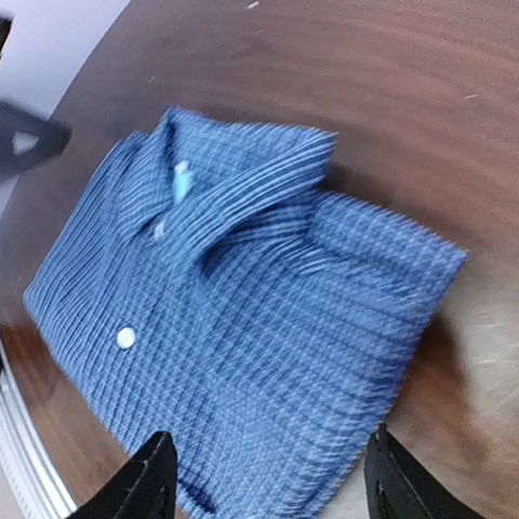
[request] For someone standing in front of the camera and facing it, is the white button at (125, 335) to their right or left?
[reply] right
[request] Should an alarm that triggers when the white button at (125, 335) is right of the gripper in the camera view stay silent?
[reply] yes
